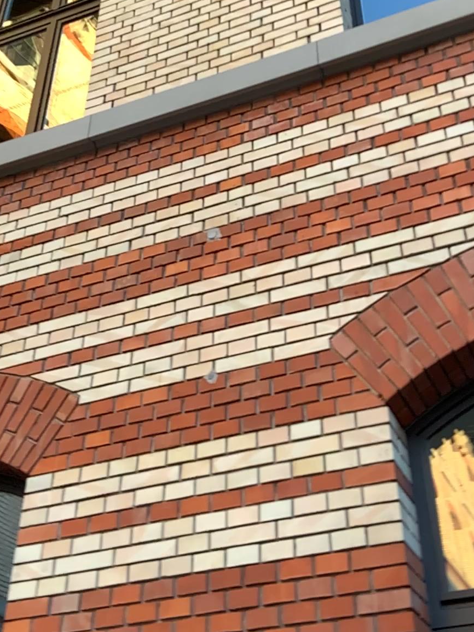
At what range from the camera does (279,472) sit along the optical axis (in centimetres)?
323

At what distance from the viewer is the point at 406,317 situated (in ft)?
11.0

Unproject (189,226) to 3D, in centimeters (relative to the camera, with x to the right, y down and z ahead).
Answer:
(-23, -42, 408)

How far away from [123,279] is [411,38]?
5.96ft

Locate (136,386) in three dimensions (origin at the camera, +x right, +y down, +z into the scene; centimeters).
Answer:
(-42, 29, 370)

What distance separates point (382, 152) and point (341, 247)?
53 centimetres

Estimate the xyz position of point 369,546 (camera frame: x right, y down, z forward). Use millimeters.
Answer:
(447, 770, 2971)

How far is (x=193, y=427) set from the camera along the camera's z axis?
348 centimetres

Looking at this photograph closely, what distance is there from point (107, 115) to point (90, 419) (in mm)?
1842

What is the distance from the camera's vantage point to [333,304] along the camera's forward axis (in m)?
3.52

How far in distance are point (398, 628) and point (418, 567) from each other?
24 cm

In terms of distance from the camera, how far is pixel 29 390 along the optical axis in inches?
154

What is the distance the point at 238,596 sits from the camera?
305cm

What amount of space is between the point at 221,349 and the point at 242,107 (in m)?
1.42

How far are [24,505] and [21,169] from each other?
2.03 metres

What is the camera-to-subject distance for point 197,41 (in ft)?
15.8

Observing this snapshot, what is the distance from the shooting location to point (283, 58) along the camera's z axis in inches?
170

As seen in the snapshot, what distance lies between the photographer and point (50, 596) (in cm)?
334
